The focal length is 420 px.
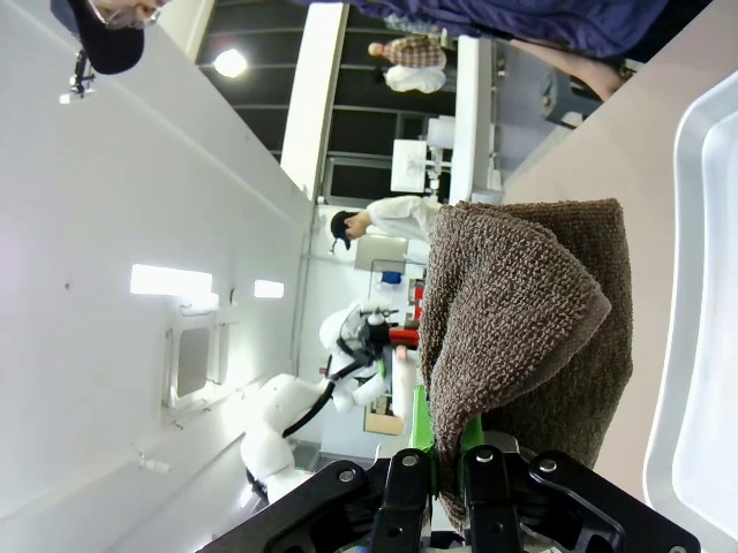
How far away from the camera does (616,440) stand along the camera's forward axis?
383 mm

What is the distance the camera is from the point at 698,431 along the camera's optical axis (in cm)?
25.0

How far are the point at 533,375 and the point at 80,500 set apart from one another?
240.0 centimetres

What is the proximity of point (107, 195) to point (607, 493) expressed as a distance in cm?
232.7

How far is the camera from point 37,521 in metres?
1.28

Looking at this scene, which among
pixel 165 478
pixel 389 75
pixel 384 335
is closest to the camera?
pixel 384 335

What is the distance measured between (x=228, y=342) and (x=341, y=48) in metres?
5.31

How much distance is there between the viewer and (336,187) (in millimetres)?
6541

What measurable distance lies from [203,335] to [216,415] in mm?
795

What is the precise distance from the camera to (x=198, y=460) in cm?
307.5

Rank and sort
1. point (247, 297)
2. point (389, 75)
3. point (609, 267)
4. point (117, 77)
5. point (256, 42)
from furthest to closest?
1. point (256, 42)
2. point (389, 75)
3. point (247, 297)
4. point (117, 77)
5. point (609, 267)

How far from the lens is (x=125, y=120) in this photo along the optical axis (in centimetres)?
190.4

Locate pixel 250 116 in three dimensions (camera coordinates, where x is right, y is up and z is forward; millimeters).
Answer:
(-1762, 2716, 6106)

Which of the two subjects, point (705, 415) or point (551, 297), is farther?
point (705, 415)

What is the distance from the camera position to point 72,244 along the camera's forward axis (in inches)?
65.00

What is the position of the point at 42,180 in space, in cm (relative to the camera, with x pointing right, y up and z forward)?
(-137.4, 46.7, 139.0)

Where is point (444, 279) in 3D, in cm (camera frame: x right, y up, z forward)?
(2.5, 0.3, 12.8)

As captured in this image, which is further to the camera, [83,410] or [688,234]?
[83,410]

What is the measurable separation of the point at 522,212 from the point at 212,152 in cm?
327.8

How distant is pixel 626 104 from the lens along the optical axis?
40.9 cm

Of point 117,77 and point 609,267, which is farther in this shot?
point 117,77

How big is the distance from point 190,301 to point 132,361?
789 millimetres

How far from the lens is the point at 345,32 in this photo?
6259 mm
